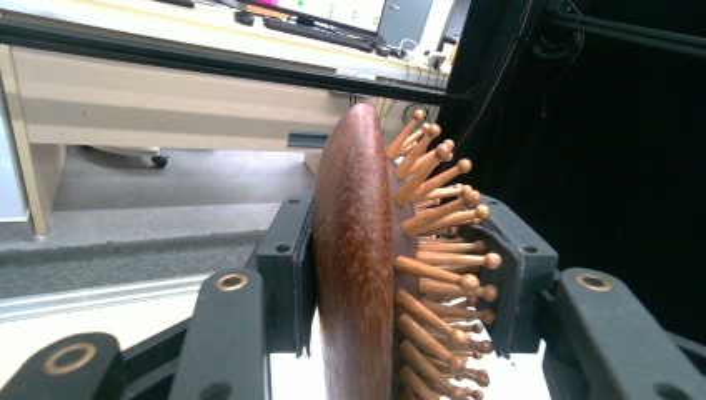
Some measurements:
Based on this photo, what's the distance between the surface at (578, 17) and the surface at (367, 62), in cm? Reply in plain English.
The surface at (367, 62) lies at a distance from the surface at (578, 17) of about 68 cm.
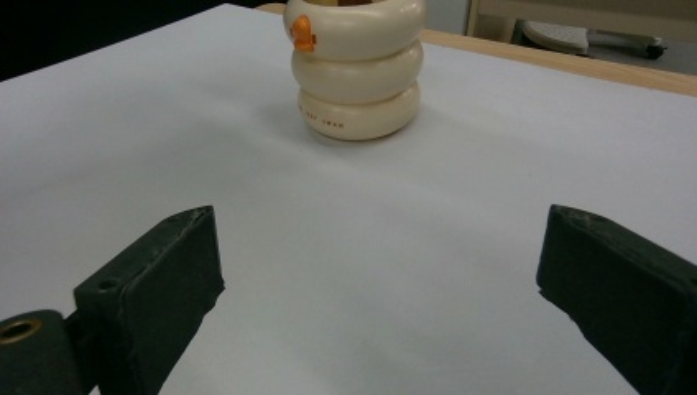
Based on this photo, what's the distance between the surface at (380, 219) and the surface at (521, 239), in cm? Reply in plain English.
The surface at (521, 239) lies at a distance from the surface at (380, 219) of about 8 cm.
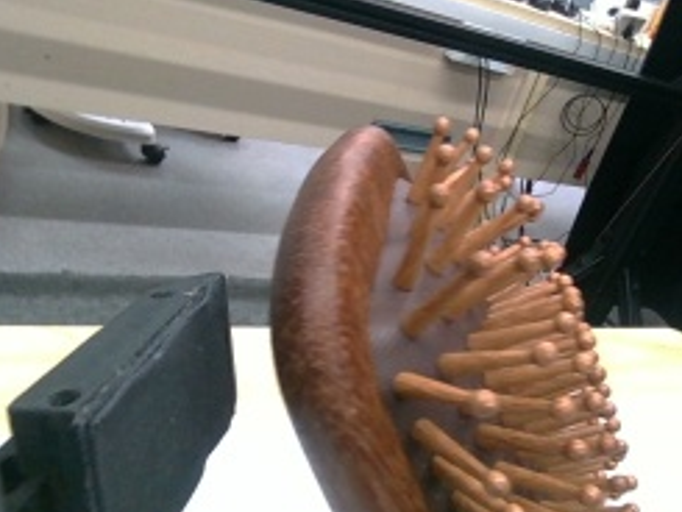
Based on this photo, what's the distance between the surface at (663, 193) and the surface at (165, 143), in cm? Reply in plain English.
The surface at (165, 143) lies at a distance from the surface at (663, 193) of about 142 cm.
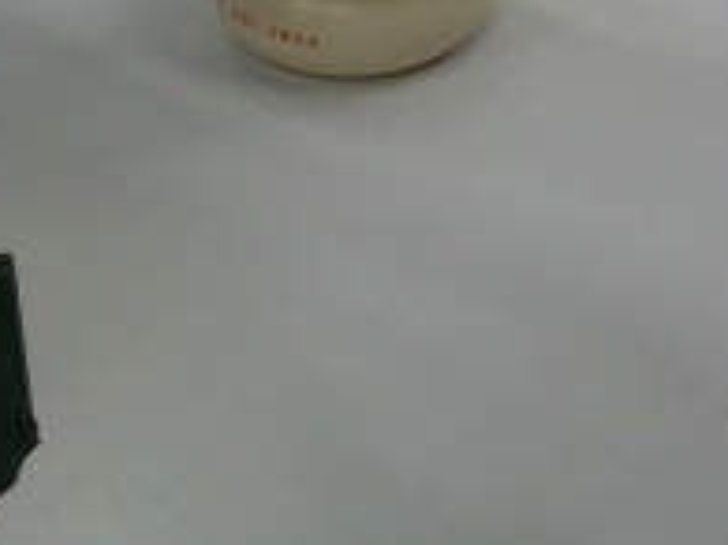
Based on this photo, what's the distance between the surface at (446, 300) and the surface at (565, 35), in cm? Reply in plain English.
The surface at (565, 35) lies at a distance from the surface at (446, 300) of about 14 cm.
